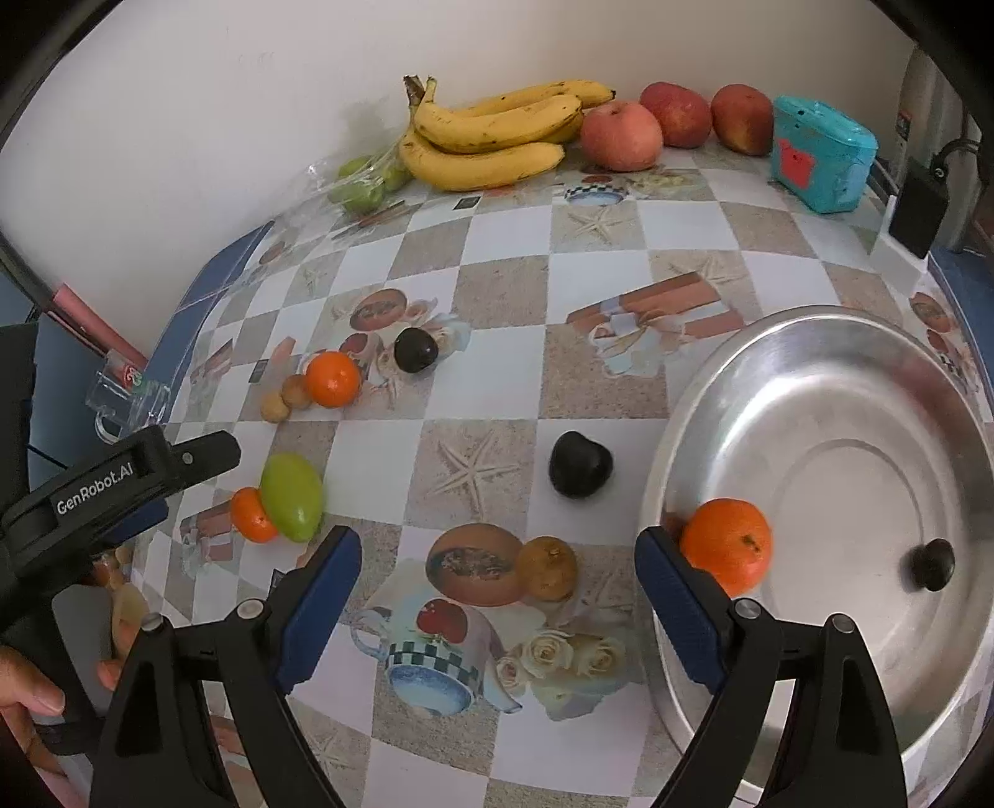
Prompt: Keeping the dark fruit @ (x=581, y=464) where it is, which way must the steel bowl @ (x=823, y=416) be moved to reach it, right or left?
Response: left

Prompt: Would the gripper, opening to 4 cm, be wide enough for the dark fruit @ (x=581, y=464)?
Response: yes

